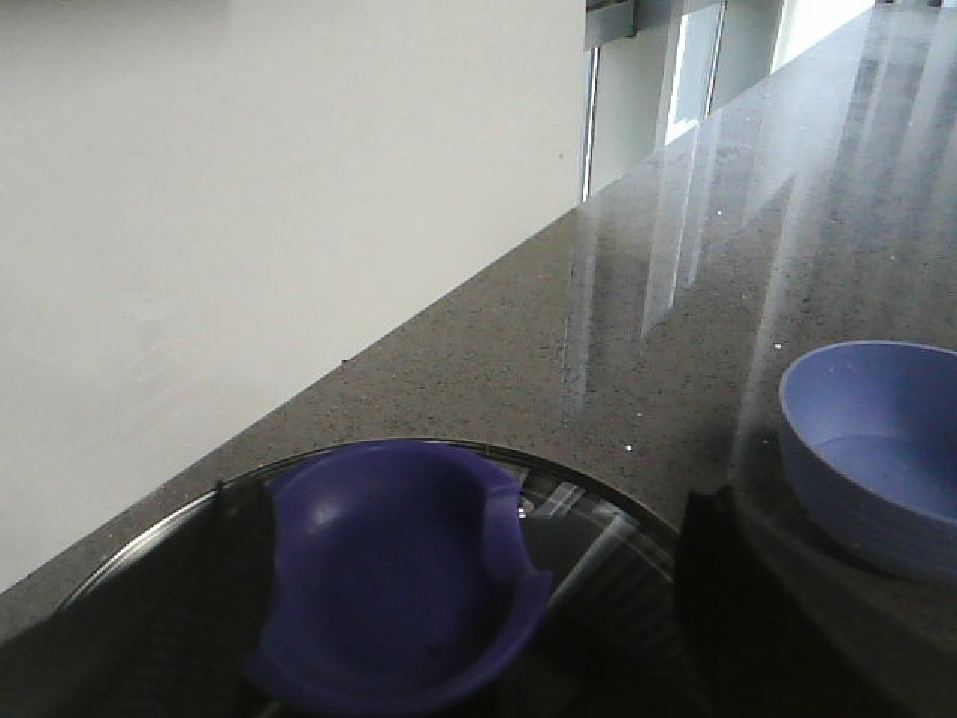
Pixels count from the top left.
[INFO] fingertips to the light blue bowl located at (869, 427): 38.8 cm
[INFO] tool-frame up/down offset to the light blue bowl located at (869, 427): down by 13.2 cm
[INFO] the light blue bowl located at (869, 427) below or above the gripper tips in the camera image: above
